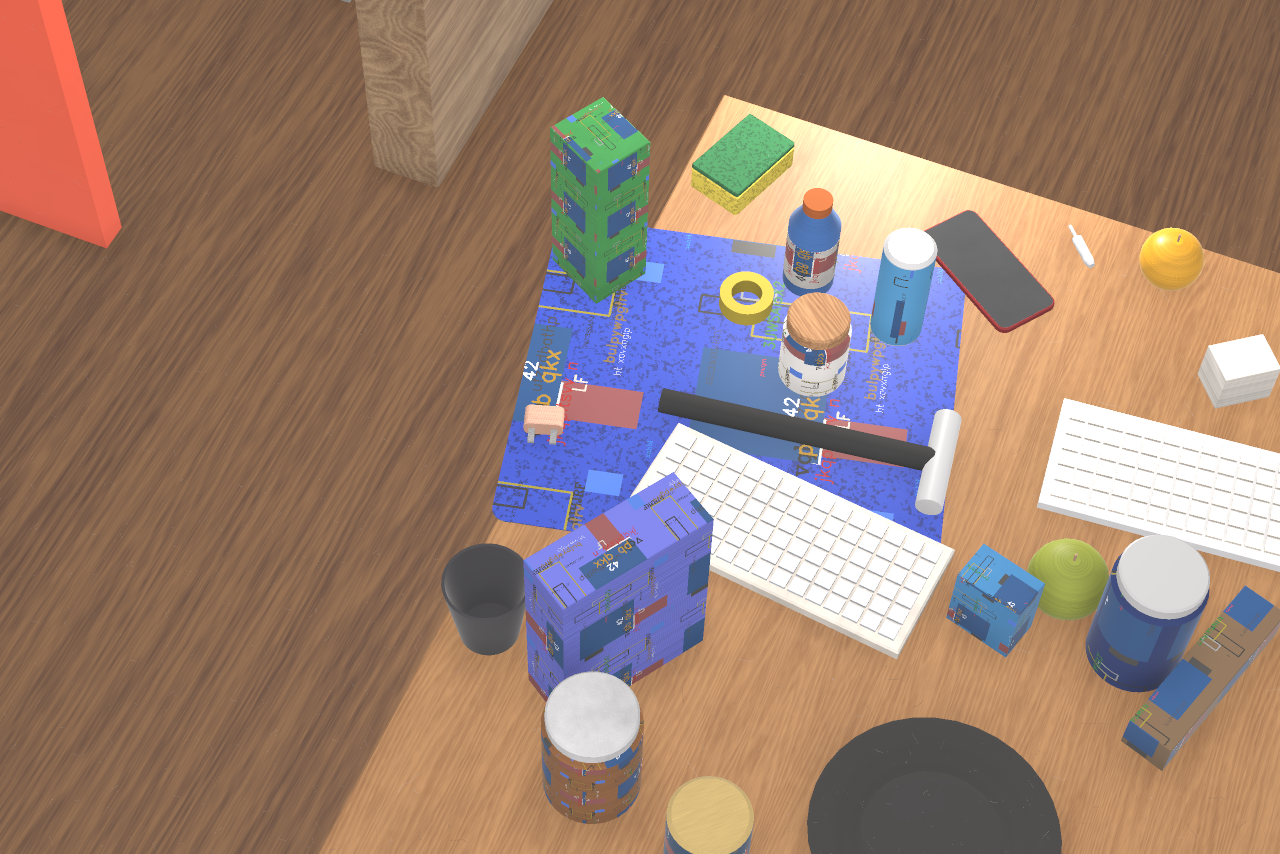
closer: the sponge at pixel [742, 164] or the box at pixel [994, 600] = box
closer: the point at [1055, 133] or the point at [478, 649] = point at [478, 649]
closer: the point at [165, 222] or the jar at pixel [815, 344] = jar at pixel [815, 344]
the point at [1133, 468] depth (from camera) (meters) = 2.22
